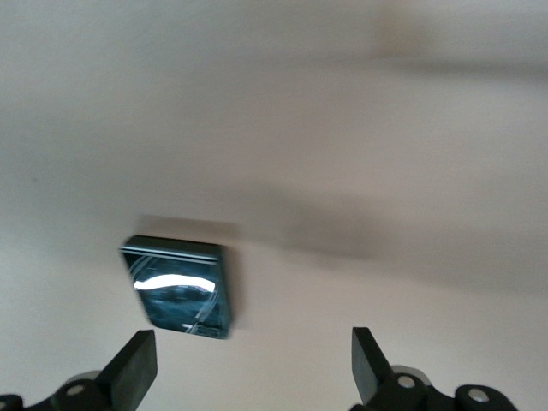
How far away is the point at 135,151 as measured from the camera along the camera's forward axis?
0.20 meters

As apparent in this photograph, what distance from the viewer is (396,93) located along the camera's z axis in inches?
5.92

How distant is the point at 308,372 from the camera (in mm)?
279

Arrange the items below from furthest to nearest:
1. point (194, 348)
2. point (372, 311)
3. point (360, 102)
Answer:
1. point (194, 348)
2. point (372, 311)
3. point (360, 102)

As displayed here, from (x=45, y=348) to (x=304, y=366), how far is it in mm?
299

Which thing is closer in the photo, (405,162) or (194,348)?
(405,162)

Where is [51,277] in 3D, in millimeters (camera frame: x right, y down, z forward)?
(-201, 61, 293)

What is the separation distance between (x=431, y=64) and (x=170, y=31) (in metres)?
0.12

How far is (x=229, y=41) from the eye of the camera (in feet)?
0.51

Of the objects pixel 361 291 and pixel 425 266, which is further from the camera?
pixel 361 291

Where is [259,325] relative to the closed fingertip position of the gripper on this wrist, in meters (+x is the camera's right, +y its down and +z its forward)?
(-0.003, 0.030, 0.097)

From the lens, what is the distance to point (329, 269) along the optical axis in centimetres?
21.5

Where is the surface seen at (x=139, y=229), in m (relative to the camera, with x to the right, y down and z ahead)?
(-0.098, 0.014, 0.236)

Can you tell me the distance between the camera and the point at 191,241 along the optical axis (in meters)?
0.23

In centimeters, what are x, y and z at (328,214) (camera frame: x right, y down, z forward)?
(3.0, 0.3, 19.3)

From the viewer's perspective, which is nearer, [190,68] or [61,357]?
[190,68]

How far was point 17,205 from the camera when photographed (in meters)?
0.25

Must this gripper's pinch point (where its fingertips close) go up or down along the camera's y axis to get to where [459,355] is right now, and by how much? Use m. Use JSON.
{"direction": "down", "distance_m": 0.040}

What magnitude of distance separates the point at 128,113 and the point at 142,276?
119 millimetres

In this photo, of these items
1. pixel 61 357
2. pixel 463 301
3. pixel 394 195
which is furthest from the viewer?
pixel 61 357

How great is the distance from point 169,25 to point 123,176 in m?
0.10

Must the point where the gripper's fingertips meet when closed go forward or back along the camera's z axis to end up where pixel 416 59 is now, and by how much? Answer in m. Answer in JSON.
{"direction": "back", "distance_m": 0.023}

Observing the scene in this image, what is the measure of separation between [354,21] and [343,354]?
0.23 metres

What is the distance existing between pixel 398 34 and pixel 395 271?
131mm

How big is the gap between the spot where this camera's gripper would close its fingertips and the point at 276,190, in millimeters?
79

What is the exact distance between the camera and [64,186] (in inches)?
9.04

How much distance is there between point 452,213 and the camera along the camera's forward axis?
6.88 inches
